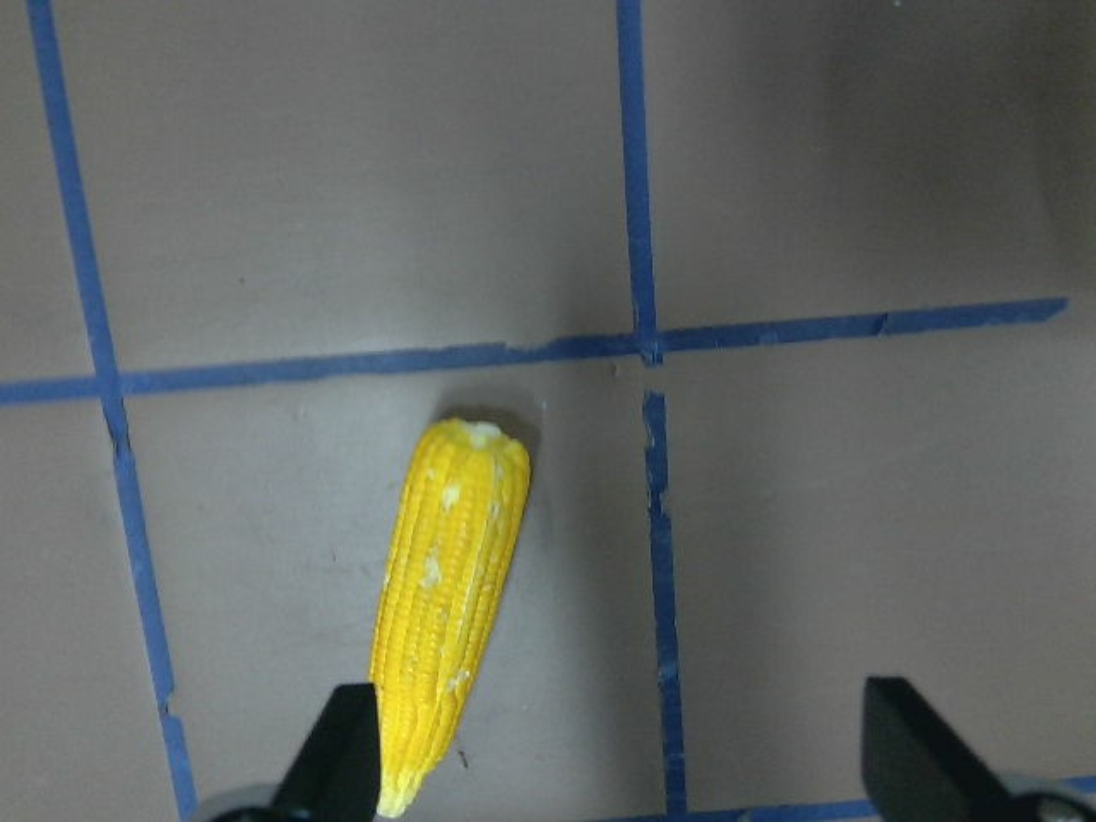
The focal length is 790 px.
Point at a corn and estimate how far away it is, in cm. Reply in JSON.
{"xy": [463, 504], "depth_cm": 31.4}
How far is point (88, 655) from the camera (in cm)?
37.7
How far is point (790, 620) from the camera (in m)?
0.376
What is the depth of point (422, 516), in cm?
31.9
